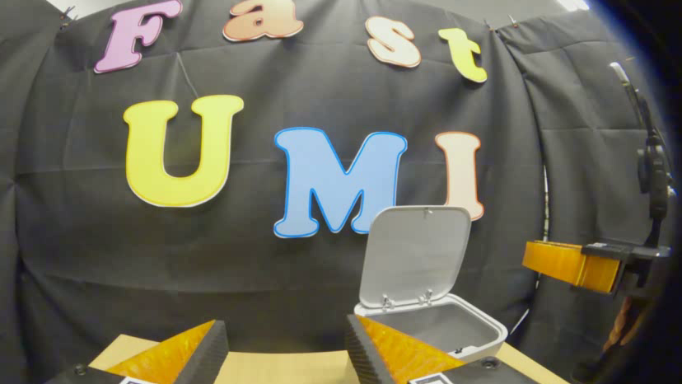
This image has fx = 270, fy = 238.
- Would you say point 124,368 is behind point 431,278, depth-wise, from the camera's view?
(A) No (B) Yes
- (A) No
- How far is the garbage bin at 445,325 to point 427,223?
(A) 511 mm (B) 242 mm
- (B) 242 mm
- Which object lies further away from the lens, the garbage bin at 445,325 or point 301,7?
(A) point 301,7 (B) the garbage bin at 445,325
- (A) point 301,7
